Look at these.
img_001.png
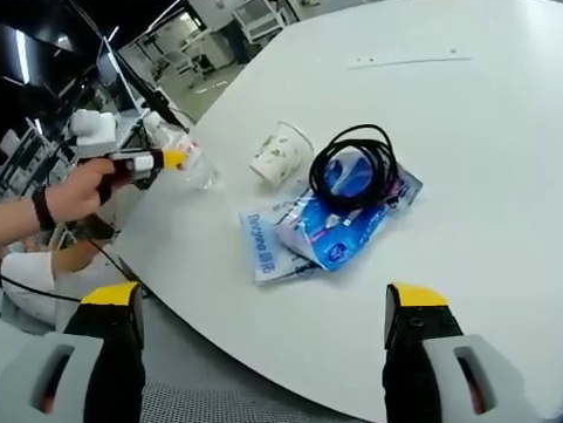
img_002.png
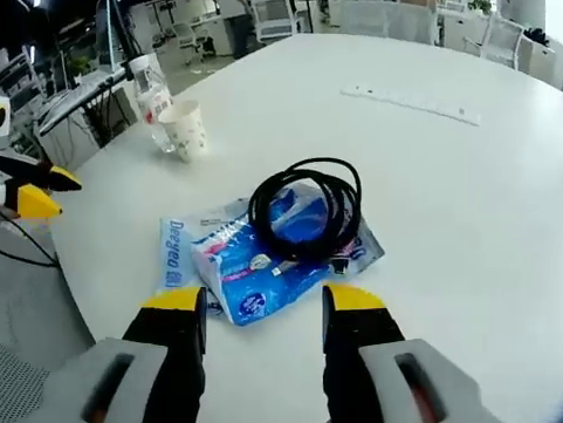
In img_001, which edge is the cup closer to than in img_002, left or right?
right

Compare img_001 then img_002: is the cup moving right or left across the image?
left

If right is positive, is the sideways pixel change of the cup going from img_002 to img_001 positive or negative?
positive

